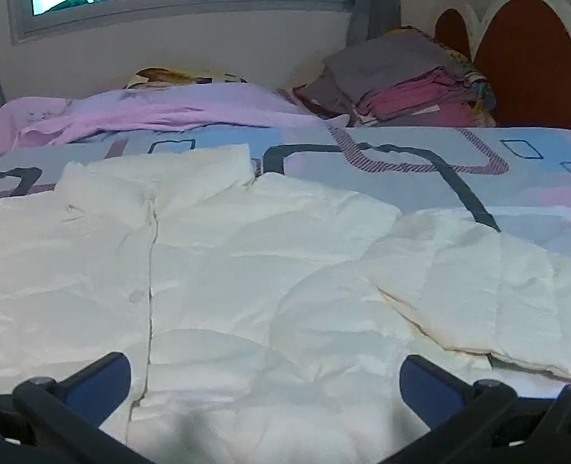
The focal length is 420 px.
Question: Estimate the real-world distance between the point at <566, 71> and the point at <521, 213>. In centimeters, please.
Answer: Best guess: 97 centimeters.

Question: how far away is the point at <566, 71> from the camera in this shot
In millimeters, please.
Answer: The point at <566, 71> sits about 1009 millimeters away.

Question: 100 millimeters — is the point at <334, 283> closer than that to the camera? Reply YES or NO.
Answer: NO.

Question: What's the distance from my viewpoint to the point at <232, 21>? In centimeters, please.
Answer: I'd say 165 centimeters.

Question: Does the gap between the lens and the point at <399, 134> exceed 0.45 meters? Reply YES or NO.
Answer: YES.

